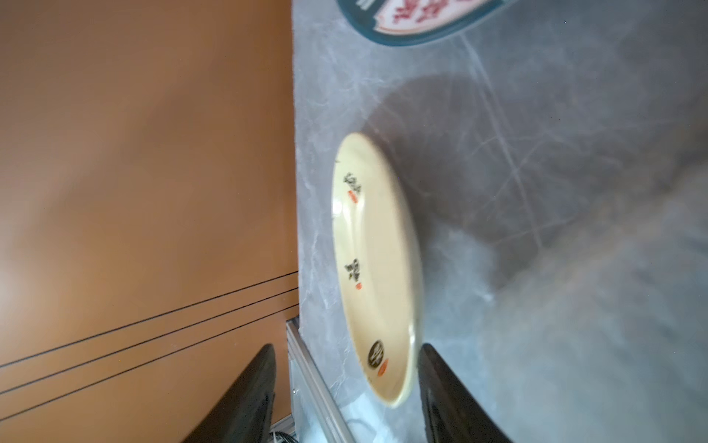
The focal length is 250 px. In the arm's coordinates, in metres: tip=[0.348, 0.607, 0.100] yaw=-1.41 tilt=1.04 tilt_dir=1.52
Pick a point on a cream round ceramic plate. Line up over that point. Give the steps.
Cream round ceramic plate: at (377, 253)
Spot straight below the gripper: (419, 323)
Gap right in the image ~ -0.071 m
Gap up in the image ~ -0.001 m
Image right, in the arm's axes = (cos(yaw), sin(yaw)) = (cos(-1.41), sin(-1.41)) = (0.160, -0.987)
Image up, in the arm's axes = (-sin(yaw), cos(yaw)) = (0.987, 0.160)
Move = gap right * image right + gap up * image up = -0.071 * (0.160, -0.987) + (-0.001) * (0.987, 0.160) = (-0.012, 0.070) m
New position = tip + move = (0.348, 0.607) + (-0.012, 0.070) = (0.336, 0.677) m
Length of the move = sqrt((-0.012)**2 + 0.070**2) = 0.071 m
Lined up already (within 0.02 m)? 0.071 >= 0.02, so no
